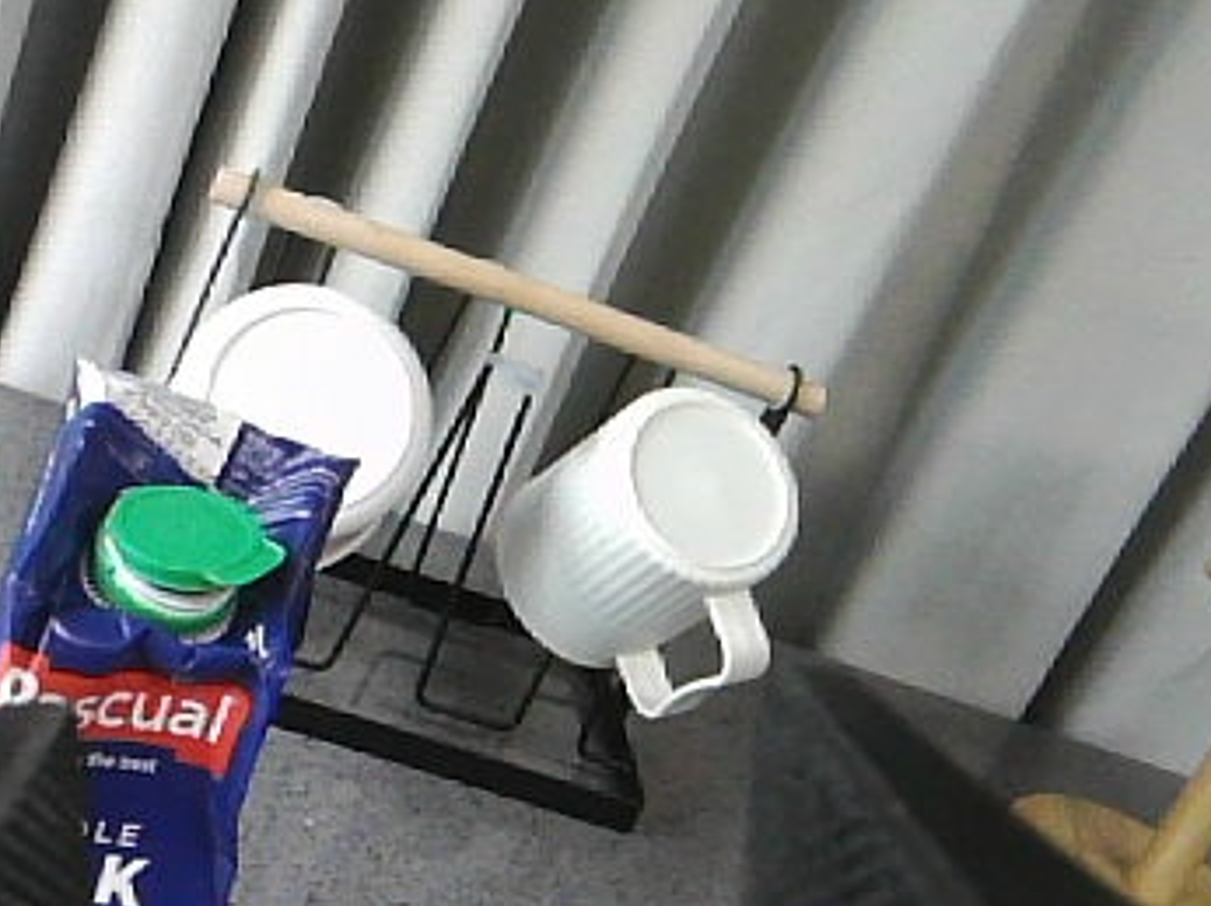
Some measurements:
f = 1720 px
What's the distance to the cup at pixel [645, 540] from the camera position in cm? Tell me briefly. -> It's roughly 58.6 centimeters from the lens.
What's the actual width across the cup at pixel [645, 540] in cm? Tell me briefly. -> I'd put it at 11.7 centimeters.
